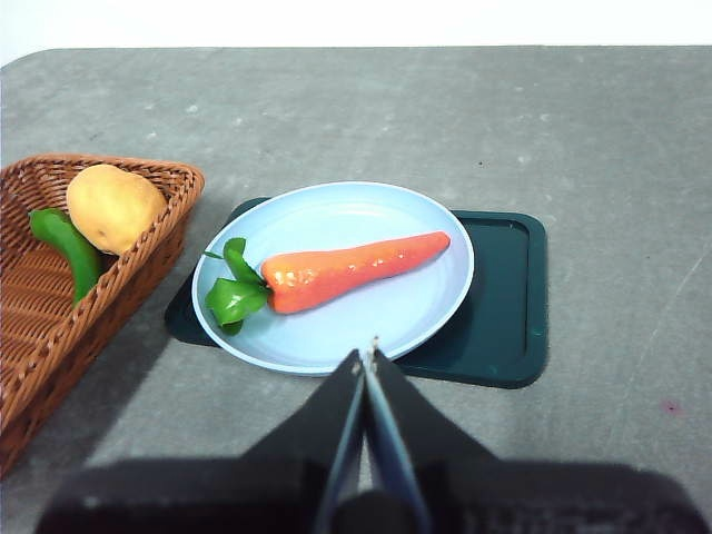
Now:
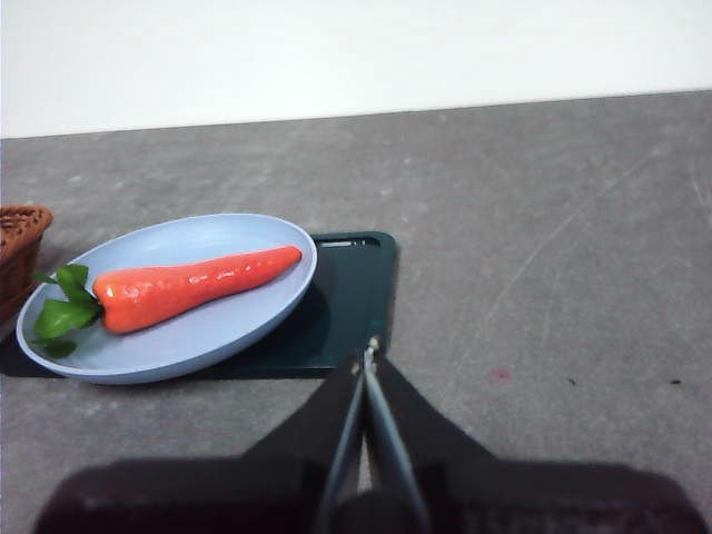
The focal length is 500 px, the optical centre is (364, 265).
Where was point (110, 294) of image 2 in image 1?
[279, 280]
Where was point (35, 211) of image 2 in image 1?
[188, 173]
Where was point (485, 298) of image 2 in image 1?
[648, 312]
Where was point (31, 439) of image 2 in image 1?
[216, 413]
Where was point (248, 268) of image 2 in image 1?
[401, 256]
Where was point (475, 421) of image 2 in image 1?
[646, 457]
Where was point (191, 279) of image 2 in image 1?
[351, 266]
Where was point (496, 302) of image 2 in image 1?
[661, 318]
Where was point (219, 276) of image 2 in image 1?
[375, 263]
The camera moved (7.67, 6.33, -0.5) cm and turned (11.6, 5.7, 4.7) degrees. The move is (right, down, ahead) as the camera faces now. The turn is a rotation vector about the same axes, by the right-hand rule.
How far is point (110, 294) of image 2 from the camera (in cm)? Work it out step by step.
Match in image 1: (279, 280)
Lens distortion: small
Without the rotation = (279, 280) rotated by (-11.6, -5.7, -4.7) degrees = (229, 394)
Shift in x = 229 − 110 = 119 px
Pixels from centre = 229 − 364 = -135 px
Depth = (focal length × move right − pixels from centre × move ahead) / shift = (500 × 7.67 − (-135) × (-0.5)) / 119 = (3835 − 67.5) / 119 = 3767.5 / 119 = 31.7 cm
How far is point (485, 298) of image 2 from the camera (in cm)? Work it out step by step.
Match in image 1: (648, 312)
Lens distortion: small
Without the rotation = (648, 312) rotated by (-11.6, -5.7, -4.7) degrees = (601, 391)
Shift in x = 601 − 485 = 116 px
Pixels from centre = 601 − 364 = 237 px
Depth = (focal length × move right − pixels from centre × move ahead) / shift = (500 × 7.67 − 237 × (-0.5)) / 116 = (3835 − (-118.5)) / 116 = 3953.5 / 116 = 34.1 cm
